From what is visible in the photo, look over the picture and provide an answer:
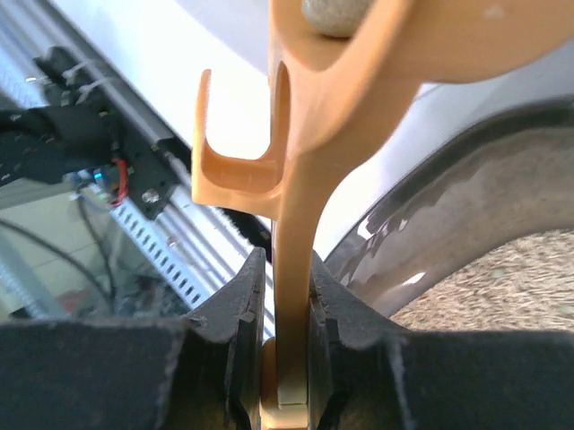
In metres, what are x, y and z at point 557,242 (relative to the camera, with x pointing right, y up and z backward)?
(0.149, -0.015, -0.193)

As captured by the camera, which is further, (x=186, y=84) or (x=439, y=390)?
(x=186, y=84)

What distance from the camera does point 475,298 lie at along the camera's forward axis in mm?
222

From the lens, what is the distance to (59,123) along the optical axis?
303 millimetres

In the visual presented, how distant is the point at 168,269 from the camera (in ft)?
1.295

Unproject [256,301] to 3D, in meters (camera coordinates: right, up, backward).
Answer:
(-0.009, -0.023, -0.094)

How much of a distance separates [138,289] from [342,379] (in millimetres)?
443

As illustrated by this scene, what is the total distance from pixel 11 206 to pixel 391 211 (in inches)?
25.79

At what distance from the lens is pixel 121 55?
0.332m

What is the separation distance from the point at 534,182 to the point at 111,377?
0.155 metres

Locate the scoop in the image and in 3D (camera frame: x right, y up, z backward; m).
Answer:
(291, 179), at (0.000, 0.007, -0.070)

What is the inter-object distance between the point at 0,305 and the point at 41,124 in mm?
602

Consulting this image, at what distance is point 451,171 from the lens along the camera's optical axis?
166 millimetres

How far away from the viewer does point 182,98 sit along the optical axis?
0.313m

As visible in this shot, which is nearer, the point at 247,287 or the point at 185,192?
the point at 247,287

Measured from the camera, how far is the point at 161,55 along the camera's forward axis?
309 millimetres

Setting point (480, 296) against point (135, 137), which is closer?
point (480, 296)

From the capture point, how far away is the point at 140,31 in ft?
1.024

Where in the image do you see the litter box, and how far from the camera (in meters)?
(448,211), 0.160 meters
